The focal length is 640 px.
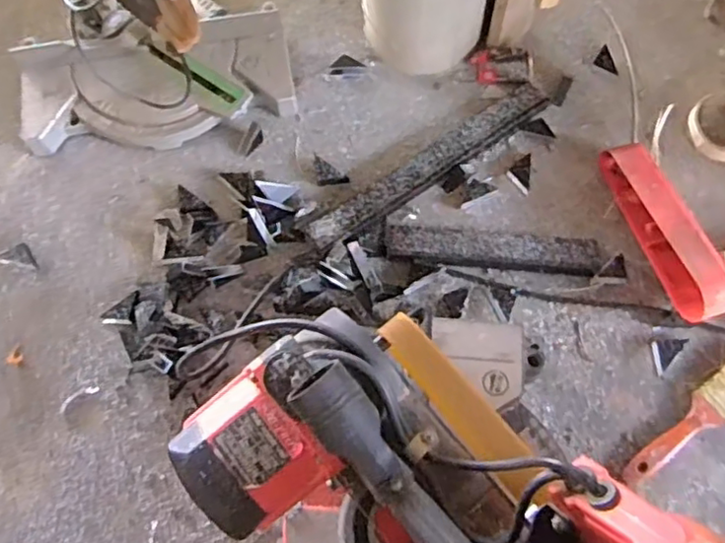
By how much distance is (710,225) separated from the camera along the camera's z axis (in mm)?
803

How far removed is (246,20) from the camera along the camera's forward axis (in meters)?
0.863

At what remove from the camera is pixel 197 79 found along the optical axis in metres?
0.845

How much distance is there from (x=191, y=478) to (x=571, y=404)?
1.491 ft

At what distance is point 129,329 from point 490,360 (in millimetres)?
428

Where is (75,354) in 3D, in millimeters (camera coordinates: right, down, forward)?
(-349, 101, 777)

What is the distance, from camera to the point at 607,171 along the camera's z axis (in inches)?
32.08

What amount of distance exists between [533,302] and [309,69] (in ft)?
1.484

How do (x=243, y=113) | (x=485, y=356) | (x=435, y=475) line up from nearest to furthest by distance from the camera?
(x=435, y=475) → (x=485, y=356) → (x=243, y=113)

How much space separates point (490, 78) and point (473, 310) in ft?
1.107

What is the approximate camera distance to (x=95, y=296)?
80.7cm

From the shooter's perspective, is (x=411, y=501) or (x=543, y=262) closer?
(x=411, y=501)

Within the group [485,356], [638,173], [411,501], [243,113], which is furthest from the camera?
[243,113]

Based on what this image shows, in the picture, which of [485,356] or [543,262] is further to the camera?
[543,262]

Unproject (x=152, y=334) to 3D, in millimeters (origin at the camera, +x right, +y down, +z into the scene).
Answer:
(-251, 75, 763)

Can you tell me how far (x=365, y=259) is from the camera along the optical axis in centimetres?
76.8

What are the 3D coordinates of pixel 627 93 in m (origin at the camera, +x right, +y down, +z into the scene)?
(0.361, -0.243, 0.869)

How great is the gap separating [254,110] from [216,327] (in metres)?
0.301

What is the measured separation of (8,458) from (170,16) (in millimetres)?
536

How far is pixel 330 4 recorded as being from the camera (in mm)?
961

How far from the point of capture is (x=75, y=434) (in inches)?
29.24

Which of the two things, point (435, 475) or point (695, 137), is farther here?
point (695, 137)

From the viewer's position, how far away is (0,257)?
81.1cm
